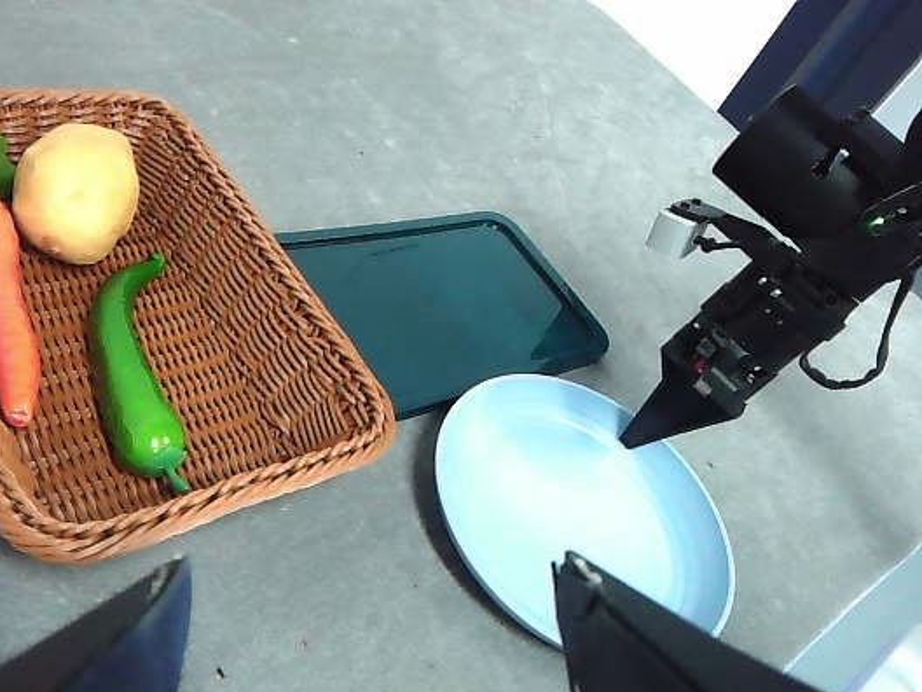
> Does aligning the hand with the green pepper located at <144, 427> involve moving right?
no
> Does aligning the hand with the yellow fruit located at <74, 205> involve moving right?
no
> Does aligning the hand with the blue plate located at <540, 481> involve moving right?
yes
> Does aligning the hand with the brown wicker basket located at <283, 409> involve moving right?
no
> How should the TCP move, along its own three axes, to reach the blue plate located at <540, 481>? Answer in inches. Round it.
right by 4in, then down by 5in, then forward by 13in
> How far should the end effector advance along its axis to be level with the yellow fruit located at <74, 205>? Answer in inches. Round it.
roughly 13in
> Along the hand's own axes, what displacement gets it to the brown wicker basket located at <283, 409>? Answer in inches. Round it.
left by 2in, then down by 3in, then forward by 12in
